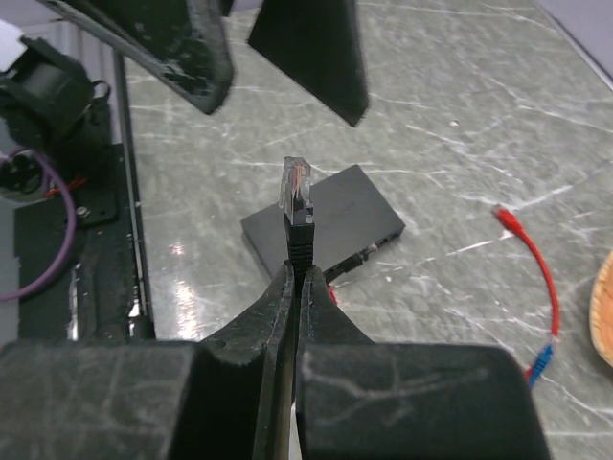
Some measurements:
Checking point (86,371) against point (71,99), the one with less depth is point (86,371).
Of point (595,96) and point (136,261), the more distant from the viewpoint is point (595,96).
Looking at point (594,328) and point (146,181), the one further back is point (146,181).
